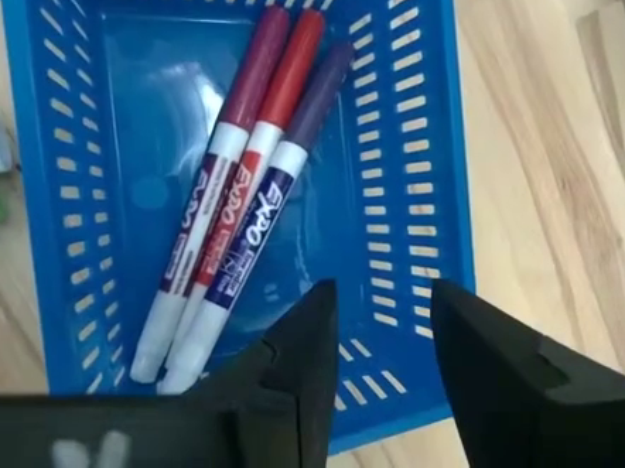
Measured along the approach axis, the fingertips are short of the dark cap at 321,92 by 7.7 cm.
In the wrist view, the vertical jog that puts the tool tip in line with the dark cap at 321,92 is 3.9 cm up.
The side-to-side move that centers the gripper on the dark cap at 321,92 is 1.8 cm to the left.
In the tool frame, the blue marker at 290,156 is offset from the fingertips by 2.9 cm to the left, 2.0 cm up and 6.0 cm forward.
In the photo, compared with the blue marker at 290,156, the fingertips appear lower.
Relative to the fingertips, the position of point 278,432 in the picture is lower.
